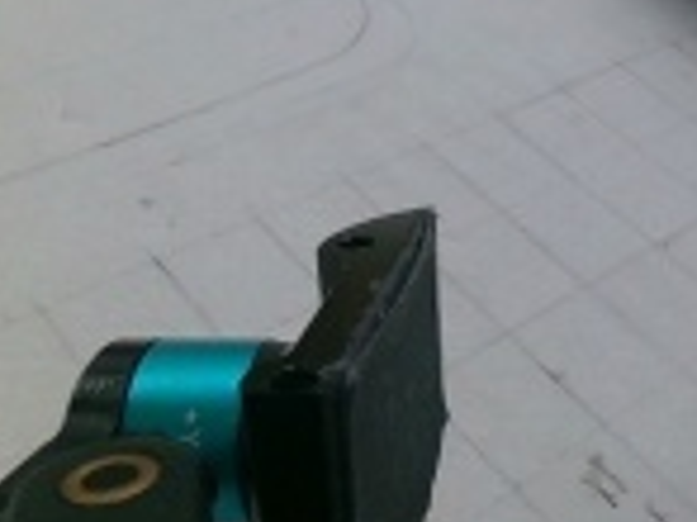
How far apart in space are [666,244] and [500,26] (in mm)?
78

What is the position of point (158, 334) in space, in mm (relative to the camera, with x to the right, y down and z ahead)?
(-29, 12, 177)

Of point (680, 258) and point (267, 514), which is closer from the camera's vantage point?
point (267, 514)

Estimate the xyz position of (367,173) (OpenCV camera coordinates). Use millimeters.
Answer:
(4, -17, 206)

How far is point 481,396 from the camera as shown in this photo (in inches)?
6.66

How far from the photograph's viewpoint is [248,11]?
9.60 inches

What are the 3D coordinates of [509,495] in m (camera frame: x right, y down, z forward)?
(0.025, 0.036, 0.156)

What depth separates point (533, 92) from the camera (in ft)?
0.750

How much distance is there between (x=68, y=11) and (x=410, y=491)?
0.180m

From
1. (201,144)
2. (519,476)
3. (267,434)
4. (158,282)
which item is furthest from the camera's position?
(201,144)

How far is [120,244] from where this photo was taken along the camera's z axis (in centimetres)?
19.1

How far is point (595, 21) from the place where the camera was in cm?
25.1

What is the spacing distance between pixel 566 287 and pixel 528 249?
0.011 metres

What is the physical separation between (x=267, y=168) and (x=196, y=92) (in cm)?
2.7

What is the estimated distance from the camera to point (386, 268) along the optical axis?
0.091m

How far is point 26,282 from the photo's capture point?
0.603ft

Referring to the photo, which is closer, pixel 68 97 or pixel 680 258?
pixel 680 258

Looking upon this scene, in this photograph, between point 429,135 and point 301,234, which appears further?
point 429,135

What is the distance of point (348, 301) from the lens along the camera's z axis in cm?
8.5

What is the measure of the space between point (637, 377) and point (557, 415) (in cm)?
1.7

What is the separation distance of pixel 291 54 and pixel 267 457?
0.169m

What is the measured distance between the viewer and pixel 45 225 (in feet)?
0.634

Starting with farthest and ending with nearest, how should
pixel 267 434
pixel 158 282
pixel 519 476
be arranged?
pixel 158 282, pixel 519 476, pixel 267 434
